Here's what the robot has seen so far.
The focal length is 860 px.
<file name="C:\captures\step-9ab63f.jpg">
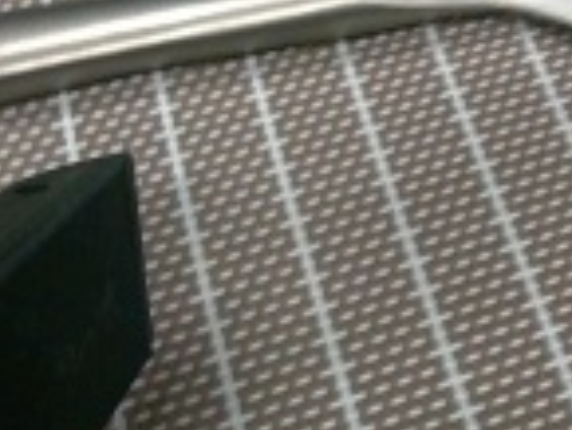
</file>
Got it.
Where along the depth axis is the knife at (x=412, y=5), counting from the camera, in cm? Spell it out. twelve centimetres
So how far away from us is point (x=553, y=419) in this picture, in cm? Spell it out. ten centimetres
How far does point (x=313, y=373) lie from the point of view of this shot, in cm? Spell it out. ten centimetres
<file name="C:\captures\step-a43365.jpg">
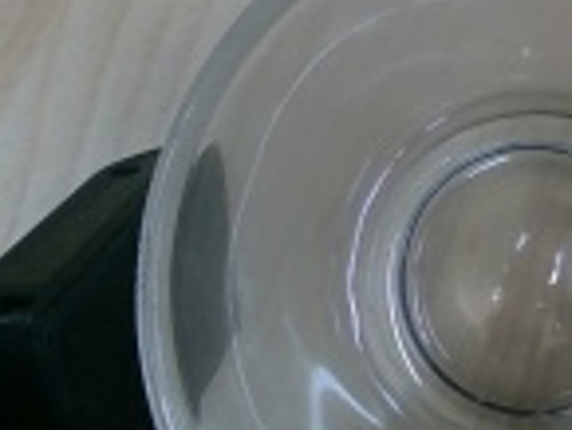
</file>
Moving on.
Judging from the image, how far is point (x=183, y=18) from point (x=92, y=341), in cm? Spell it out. eleven centimetres
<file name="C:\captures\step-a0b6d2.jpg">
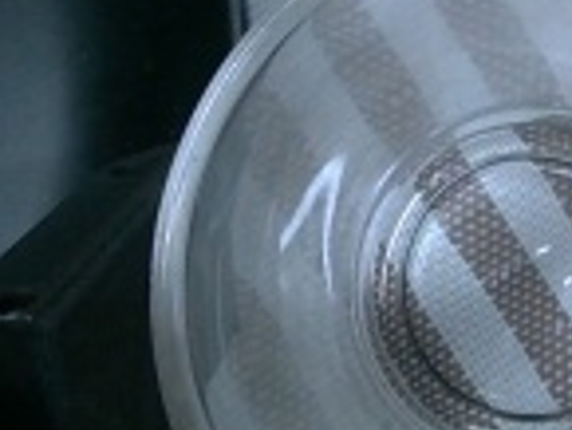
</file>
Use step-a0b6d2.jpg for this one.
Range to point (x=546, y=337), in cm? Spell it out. fourteen centimetres
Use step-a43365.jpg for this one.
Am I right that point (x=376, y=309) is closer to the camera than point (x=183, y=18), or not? yes
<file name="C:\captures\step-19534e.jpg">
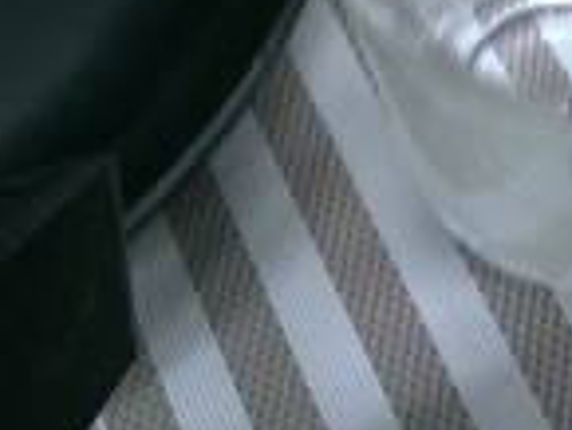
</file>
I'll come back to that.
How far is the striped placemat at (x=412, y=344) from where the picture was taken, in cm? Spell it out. fifteen centimetres
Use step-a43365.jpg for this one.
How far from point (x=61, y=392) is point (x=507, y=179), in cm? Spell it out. ten centimetres
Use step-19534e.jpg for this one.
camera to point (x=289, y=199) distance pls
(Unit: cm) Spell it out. sixteen centimetres
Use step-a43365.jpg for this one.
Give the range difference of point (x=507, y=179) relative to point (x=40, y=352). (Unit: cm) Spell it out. eight centimetres
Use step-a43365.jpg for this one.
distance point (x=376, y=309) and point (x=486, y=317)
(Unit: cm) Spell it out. two centimetres
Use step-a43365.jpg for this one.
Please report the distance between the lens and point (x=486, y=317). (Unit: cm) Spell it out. fifteen centimetres
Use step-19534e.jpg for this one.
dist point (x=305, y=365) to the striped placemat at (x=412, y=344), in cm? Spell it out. two centimetres
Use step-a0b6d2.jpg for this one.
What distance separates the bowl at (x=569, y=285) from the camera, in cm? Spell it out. fifteen centimetres
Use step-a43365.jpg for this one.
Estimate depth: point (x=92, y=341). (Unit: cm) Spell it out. eight centimetres
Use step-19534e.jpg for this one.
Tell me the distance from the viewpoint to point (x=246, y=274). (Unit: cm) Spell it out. sixteen centimetres
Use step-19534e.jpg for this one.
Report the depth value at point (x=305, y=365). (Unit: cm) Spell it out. fifteen centimetres
